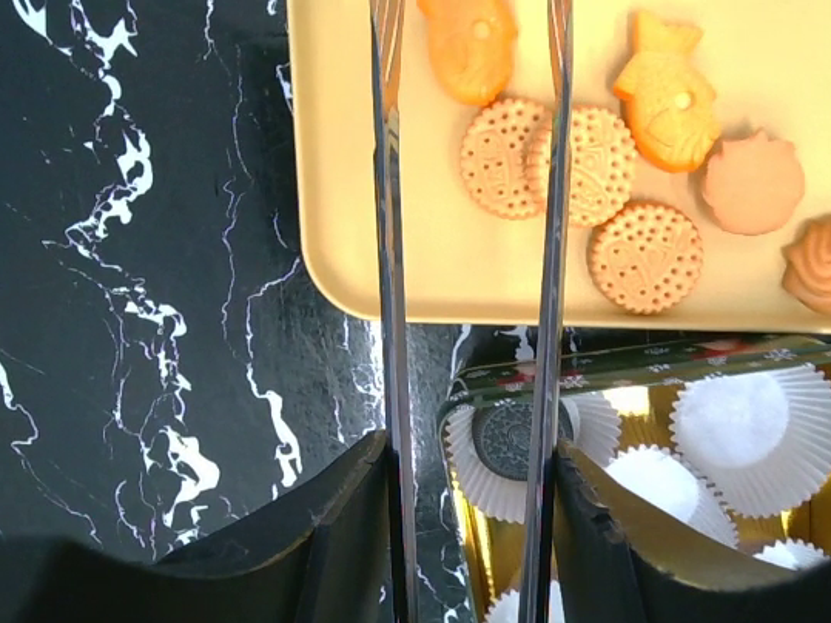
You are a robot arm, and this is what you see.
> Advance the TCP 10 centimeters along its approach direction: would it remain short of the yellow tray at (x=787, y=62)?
yes
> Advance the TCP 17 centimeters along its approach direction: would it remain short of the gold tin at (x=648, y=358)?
no
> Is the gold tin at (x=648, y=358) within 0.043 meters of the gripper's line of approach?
no
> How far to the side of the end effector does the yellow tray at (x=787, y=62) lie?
12.6 centimeters right
